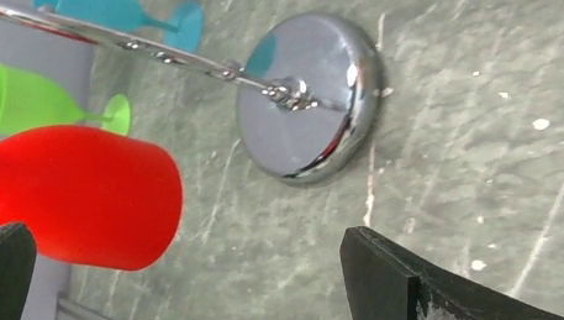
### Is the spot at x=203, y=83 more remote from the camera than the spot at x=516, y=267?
yes

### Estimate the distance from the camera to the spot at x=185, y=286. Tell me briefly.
Roughly 56.4 cm from the viewpoint.

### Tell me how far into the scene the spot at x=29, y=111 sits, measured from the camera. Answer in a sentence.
I'd estimate 58.4 cm.

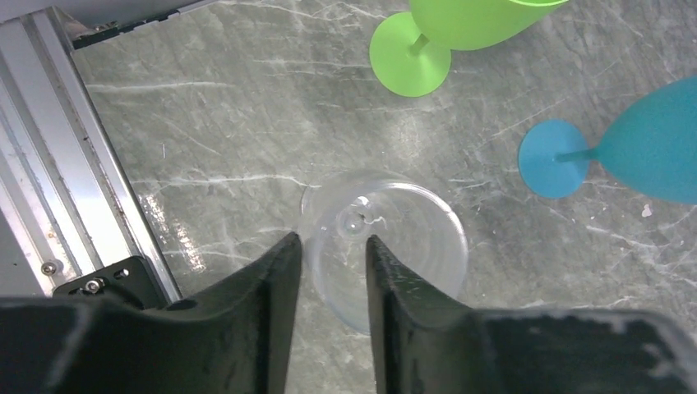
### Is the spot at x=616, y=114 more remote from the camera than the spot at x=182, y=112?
yes

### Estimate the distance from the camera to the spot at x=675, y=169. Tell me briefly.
Roughly 19.5 cm from the viewpoint.

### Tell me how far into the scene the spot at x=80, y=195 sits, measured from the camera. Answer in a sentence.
I'd estimate 27.5 cm.

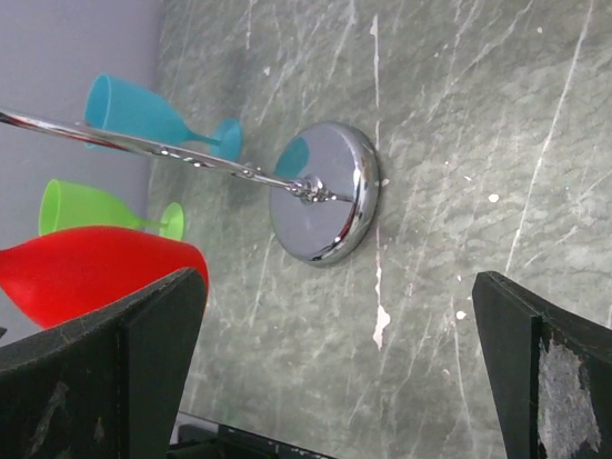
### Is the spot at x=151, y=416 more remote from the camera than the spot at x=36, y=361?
yes

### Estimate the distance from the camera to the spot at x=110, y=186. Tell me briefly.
Roughly 82.6 cm from the viewpoint.

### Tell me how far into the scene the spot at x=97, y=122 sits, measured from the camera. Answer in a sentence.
I'd estimate 59.0 cm.

